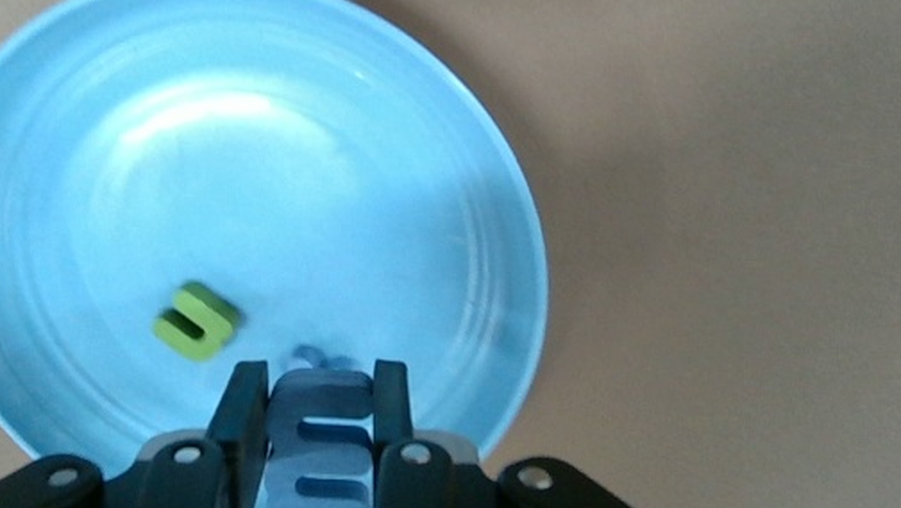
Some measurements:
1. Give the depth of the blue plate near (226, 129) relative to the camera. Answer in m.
0.226 meters.
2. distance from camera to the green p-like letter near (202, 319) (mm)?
238 millimeters.
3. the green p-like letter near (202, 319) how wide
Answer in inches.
0.9 inches.
